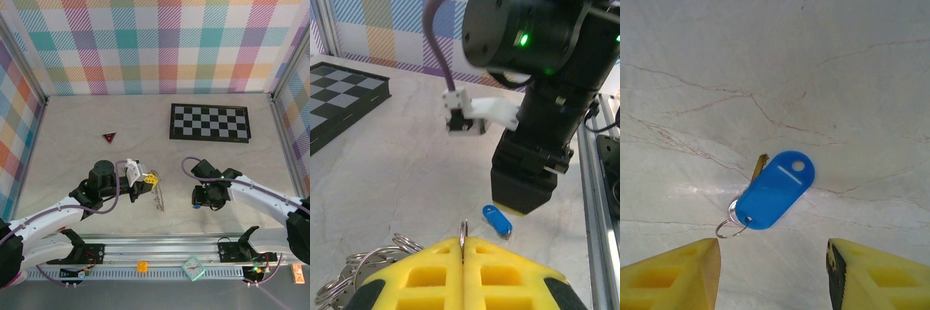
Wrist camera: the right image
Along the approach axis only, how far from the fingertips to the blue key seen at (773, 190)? About 36 mm.
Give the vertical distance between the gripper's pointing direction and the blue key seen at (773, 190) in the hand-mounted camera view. It's 3 mm up.
